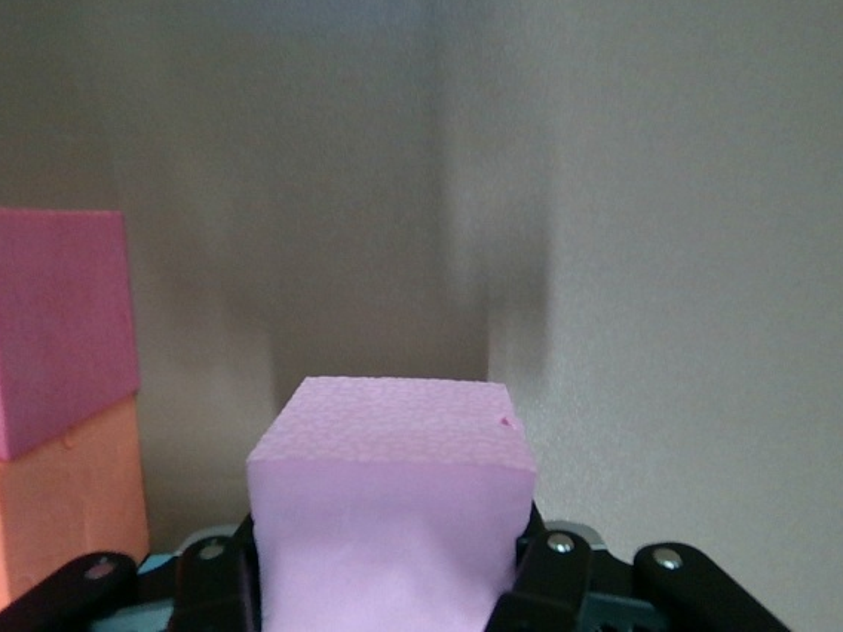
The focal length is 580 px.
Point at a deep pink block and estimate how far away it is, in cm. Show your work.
Position in the image: (46, 328)
Edge pixels: (49, 211), (49, 438)
Apparent size = 438 − 211 = 227 px
Real size ≈ 6.0 cm
Depth = focal length × real size / apparent size = 580 × 6.0 / 227 = 15.3 cm
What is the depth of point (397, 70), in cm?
18.2
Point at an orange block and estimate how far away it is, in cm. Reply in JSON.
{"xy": [46, 506], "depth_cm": 14.8}
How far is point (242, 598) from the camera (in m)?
0.093
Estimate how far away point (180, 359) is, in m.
0.192
